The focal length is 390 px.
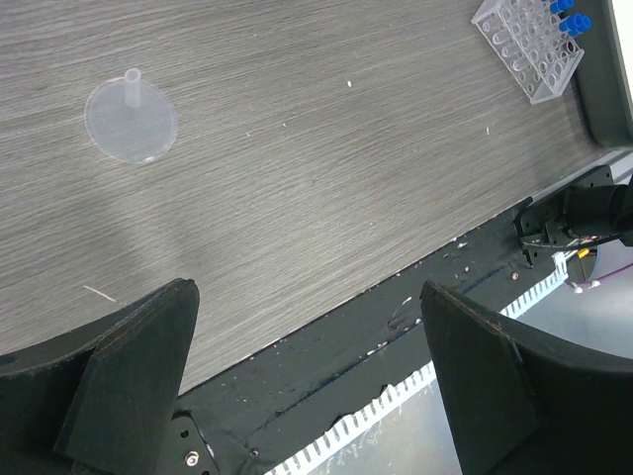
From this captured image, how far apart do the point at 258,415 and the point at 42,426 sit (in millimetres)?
300

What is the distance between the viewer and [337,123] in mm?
363

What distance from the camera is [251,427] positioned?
1.098 feet

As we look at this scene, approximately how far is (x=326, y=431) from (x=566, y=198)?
40.3 cm

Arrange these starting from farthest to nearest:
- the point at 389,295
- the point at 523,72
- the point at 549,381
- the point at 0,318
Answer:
the point at 523,72
the point at 389,295
the point at 0,318
the point at 549,381

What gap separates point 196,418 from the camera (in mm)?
315

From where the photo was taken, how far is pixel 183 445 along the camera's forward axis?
30.8 cm

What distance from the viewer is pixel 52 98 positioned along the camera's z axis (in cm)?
26.7

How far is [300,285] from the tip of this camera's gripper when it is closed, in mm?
204

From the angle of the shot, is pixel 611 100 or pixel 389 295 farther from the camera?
pixel 611 100

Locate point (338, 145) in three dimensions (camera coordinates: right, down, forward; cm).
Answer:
(2.0, -8.8, 36.4)

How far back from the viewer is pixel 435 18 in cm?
40.9

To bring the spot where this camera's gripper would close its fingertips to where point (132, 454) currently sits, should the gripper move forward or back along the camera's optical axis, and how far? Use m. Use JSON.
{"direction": "back", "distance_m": 0.054}

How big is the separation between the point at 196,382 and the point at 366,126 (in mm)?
276

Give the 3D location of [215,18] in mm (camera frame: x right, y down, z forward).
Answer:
(-83, -180, 312)

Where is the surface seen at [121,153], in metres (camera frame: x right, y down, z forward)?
(-0.146, -0.064, 0.287)

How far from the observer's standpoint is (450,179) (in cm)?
42.4

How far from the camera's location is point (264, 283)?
0.338 meters

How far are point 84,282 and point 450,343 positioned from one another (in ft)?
0.866

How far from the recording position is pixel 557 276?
50.7cm

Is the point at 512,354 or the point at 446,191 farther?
the point at 446,191

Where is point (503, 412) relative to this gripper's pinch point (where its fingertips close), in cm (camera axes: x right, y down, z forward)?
(4.5, 2.0, -6.4)

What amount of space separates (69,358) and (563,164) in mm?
584

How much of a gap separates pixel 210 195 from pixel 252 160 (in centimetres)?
4.7

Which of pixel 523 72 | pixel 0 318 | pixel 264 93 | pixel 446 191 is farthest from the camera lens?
pixel 523 72

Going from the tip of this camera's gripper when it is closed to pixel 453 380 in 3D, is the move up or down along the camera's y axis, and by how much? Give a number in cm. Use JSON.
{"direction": "down", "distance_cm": 2.4}

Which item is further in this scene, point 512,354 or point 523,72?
point 523,72
